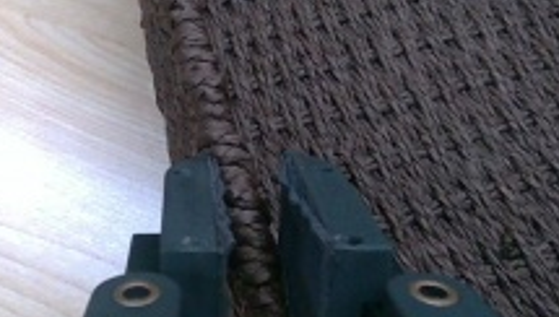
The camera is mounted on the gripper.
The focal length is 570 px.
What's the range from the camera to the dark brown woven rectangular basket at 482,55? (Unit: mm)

Roughly 239 millimetres.

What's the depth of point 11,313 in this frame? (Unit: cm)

Roughly 20.4 centimetres.

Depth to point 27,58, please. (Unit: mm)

Roughly 259 millimetres.

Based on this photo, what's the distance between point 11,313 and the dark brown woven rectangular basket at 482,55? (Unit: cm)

Roughly 21.1 centimetres.

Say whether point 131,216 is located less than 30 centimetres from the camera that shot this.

Yes.

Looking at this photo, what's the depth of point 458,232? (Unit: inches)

Roughly 7.8 inches.

